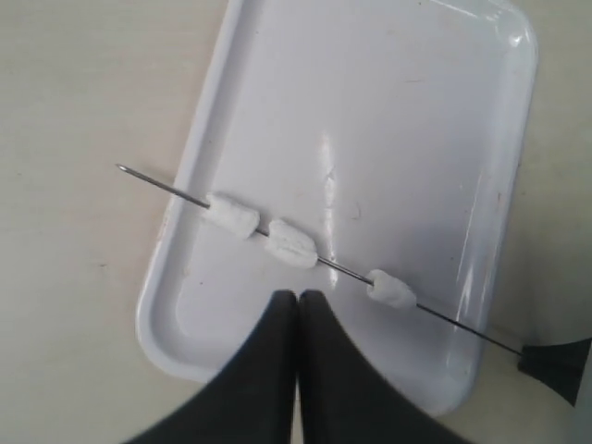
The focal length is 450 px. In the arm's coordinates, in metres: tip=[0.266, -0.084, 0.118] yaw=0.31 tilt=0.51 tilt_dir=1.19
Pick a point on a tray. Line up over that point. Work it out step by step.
Tray: at (364, 120)
Where the gripper would land: (216, 266)
Error right in the picture ≈ 0.088 m
Error up in the picture ≈ 0.084 m
Picture right, in the arm's axes = (cos(yaw), sin(yaw)) = (cos(0.31), sin(0.31)) = (0.952, 0.305)
Picture up, in the arm's axes = (-sin(yaw), cos(yaw)) = (-0.305, 0.952)
Move = error right × picture right + error up × picture up = 0.088 × (0.952, 0.305) + 0.084 × (-0.305, 0.952) = (0.058, 0.107) m
Target = tip + move = (0.266, -0.084) + (0.058, 0.107) = (0.324, 0.023) m
Length of the move = √(0.058² + 0.107²) = 0.122 m
Lined up to begin with (within 0.02 m)? 0.122 ≥ 0.02, so no
